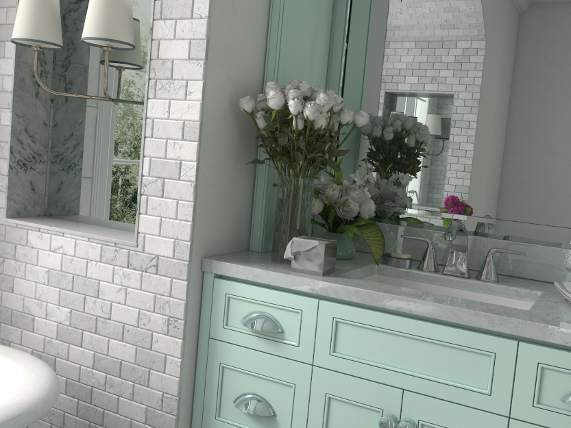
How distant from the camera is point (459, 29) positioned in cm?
236

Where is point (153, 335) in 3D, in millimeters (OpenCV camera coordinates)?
(-459, 424, 2138)

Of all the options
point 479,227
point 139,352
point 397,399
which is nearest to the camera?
point 397,399

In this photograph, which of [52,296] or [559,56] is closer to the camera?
[559,56]

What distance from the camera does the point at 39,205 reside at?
262 centimetres

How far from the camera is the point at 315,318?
6.25 feet

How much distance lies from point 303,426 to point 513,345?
0.72 meters

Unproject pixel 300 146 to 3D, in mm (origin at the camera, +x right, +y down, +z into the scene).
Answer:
(51, -229, 2046)

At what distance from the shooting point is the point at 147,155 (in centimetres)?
212

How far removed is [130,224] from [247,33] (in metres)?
0.87

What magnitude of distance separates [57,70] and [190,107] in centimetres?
89

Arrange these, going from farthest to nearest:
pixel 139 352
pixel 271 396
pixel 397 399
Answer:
pixel 139 352 → pixel 271 396 → pixel 397 399

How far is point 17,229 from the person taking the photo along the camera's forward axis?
247 cm

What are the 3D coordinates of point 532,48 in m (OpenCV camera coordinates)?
(0.92, -0.62, 2.23)

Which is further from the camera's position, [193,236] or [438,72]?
[438,72]

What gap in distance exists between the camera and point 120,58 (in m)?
2.41

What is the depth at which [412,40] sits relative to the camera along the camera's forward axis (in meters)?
2.45

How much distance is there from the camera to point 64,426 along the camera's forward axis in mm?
2369

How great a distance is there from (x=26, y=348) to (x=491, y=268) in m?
1.82

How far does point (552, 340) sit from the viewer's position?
1.56 m

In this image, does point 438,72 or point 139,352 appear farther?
point 438,72

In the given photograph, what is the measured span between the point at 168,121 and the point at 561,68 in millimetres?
1429

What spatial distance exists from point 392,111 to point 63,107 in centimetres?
138
